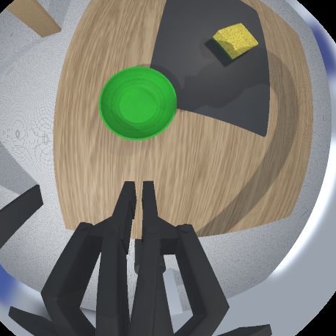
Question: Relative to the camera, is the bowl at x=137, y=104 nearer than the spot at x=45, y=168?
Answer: yep

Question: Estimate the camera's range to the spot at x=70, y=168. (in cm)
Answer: 21.6

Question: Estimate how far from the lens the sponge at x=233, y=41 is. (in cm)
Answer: 16.9

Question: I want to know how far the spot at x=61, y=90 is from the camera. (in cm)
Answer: 17.1

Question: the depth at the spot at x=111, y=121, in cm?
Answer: 19.1

